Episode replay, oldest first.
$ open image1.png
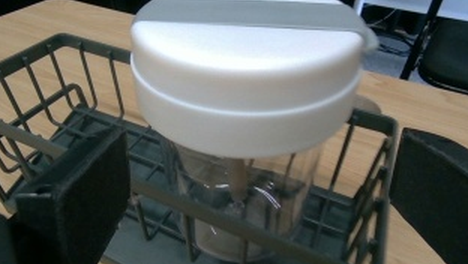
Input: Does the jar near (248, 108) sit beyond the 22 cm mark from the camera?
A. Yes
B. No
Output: B
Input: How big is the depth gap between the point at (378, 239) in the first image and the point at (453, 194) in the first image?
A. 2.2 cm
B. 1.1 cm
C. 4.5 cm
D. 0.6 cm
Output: C
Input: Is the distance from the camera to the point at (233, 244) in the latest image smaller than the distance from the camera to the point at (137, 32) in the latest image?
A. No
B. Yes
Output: A
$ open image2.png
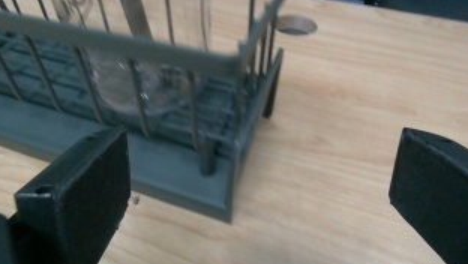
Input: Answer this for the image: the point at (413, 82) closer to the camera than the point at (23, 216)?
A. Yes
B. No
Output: B
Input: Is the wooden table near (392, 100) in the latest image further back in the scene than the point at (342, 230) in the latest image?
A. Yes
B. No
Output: A
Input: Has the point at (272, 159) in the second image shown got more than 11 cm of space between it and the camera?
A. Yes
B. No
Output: A
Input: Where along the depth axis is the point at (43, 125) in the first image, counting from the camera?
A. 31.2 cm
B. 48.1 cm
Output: A
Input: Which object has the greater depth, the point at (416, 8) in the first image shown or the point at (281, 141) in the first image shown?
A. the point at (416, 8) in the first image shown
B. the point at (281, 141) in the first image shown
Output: A
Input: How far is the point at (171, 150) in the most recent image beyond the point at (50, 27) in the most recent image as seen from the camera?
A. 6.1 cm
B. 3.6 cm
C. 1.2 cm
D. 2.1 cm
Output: A
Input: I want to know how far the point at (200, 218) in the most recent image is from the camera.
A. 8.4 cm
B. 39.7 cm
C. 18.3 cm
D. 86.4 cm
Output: C
